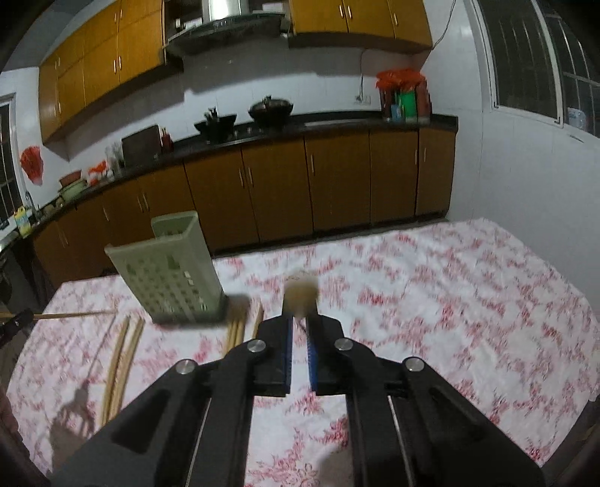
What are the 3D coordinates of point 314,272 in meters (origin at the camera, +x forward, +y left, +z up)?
(0.365, -0.025, -0.045)

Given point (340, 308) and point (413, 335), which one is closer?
point (413, 335)

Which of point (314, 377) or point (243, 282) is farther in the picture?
point (243, 282)

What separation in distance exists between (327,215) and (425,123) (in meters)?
1.026

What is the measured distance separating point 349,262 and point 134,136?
2.090m

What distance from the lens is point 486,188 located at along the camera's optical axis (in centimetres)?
111.4

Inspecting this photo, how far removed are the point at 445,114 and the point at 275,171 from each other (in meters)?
1.407

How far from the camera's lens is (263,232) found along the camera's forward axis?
1.529 m

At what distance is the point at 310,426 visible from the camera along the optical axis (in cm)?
16.5

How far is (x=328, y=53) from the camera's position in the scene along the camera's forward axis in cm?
137.7

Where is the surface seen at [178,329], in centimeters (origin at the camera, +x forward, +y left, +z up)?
(28.3, 17.3, -12.2)

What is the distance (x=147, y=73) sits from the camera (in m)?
1.038

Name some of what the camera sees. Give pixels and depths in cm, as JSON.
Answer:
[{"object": "holder", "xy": [169, 270], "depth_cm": 23.8}]

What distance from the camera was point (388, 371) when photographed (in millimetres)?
68

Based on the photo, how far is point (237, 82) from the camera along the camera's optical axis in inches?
56.66

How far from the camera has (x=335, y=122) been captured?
5.120 feet

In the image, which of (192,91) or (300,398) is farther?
(192,91)

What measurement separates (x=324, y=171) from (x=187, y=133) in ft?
3.900
